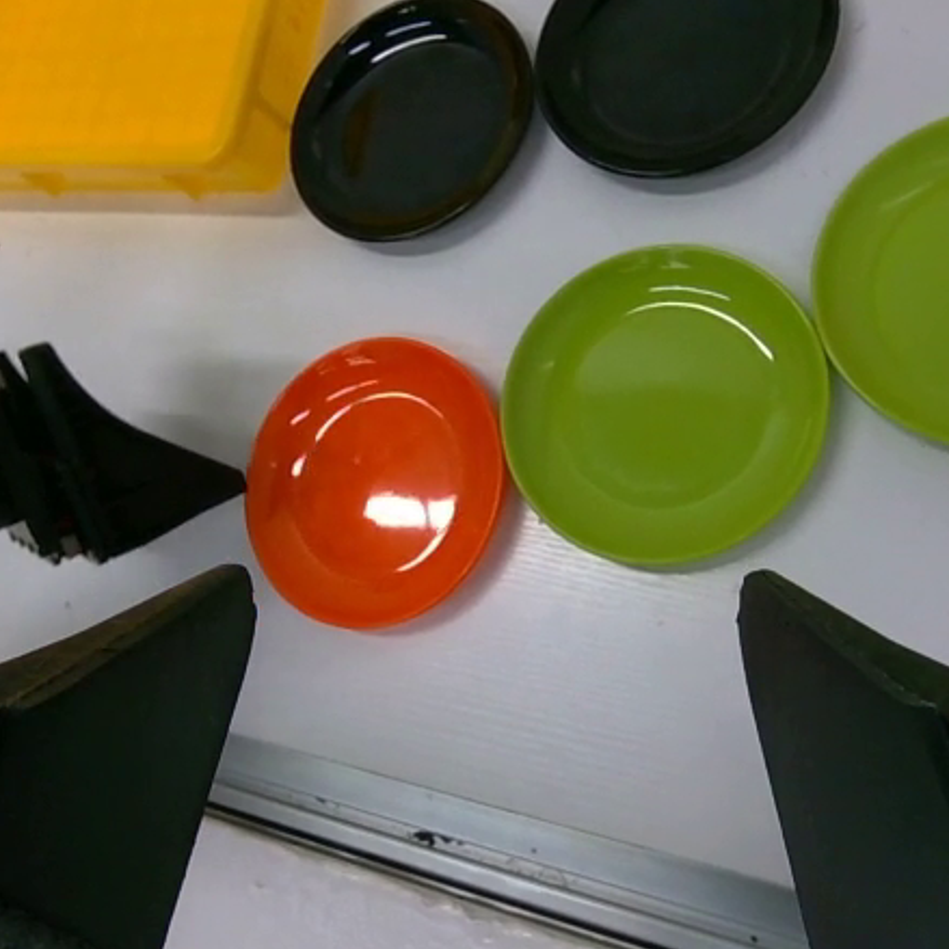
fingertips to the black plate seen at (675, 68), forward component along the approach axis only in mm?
354 millimetres
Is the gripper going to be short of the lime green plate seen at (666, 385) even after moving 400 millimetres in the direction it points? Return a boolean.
false
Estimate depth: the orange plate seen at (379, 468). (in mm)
446 millimetres
